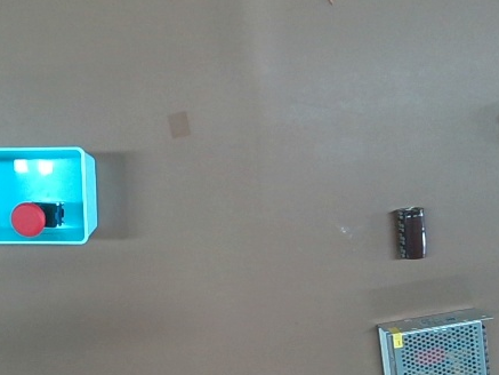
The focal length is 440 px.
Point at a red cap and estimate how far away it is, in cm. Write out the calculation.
Pixel: (27, 215)
Opposite edges: (11, 219), (45, 219)
Apparent size = 45 - 11 = 34 px
Physical size ~ 3.7 cm
Distance = focal length * physical size / apparent size = 440 * 3.7 / 34 = 47.9 cm
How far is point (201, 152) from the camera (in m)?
0.551
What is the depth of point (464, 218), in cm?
55.2
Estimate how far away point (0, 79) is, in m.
0.545
